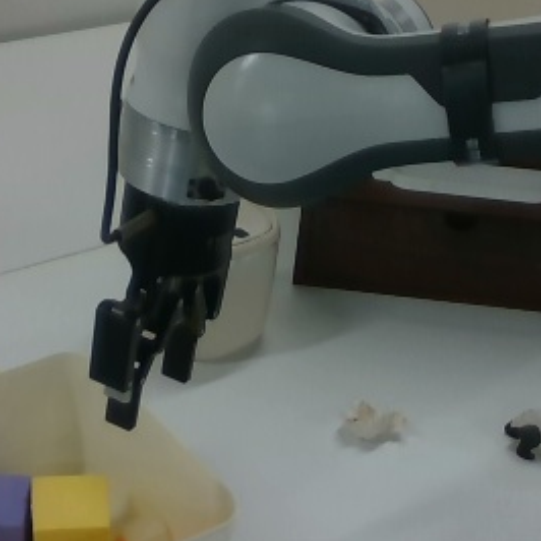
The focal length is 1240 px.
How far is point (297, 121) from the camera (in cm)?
59.8
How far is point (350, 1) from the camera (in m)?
0.66
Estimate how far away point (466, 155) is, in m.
0.59
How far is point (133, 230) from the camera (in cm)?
77.7
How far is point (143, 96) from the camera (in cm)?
73.0
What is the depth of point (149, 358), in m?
0.81
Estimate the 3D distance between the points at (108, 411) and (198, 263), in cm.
12.6
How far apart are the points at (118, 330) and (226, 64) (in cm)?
22.3
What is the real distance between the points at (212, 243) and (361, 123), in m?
0.21
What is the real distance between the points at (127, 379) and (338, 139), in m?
0.26
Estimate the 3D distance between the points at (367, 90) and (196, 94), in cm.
9.0
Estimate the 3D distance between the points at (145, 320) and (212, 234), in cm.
7.4
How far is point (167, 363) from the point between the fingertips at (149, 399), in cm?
3.7
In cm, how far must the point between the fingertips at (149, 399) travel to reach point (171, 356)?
3.9
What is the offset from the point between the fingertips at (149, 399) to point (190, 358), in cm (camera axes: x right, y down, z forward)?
2.8, -2.8, 1.4
